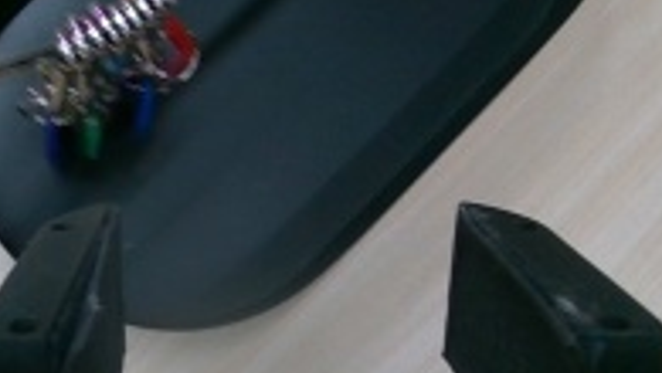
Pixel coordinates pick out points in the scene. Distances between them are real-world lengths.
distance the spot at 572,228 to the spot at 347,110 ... 11.0 cm.
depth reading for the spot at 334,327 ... 28.7 cm.
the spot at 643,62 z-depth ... 35.7 cm.
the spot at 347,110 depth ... 30.3 cm.
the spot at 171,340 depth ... 26.5 cm.
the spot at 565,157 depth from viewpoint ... 33.4 cm.
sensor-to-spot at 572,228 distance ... 33.0 cm.
